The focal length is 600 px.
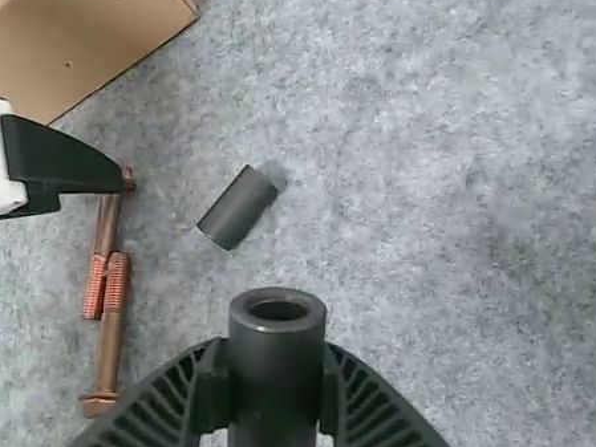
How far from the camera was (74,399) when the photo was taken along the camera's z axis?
266mm

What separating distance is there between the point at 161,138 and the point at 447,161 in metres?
0.143

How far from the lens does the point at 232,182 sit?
9.97 inches

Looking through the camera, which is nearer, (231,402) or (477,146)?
(231,402)

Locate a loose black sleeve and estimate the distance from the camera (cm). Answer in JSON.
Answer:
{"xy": [236, 207], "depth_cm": 24.9}

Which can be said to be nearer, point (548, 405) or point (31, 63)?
point (548, 405)

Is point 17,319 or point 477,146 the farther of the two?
point 17,319

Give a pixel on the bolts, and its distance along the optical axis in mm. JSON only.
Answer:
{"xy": [108, 289], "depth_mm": 268}

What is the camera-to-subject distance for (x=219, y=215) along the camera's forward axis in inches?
9.83

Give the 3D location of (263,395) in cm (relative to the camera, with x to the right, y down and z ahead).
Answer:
(-0.7, 3.3, 11.4)

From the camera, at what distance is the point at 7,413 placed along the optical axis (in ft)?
0.916

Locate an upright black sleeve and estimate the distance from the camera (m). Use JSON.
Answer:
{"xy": [276, 399], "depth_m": 0.115}

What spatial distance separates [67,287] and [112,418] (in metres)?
0.210

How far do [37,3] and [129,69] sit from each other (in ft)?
0.193

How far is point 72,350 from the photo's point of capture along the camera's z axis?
0.908 feet

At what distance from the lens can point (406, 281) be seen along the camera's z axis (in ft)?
0.734

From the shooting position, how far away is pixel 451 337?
21.0 cm

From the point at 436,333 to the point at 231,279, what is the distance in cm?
9.0

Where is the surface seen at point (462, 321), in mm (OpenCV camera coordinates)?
(59, 35, 210)

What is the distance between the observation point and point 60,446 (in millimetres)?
260
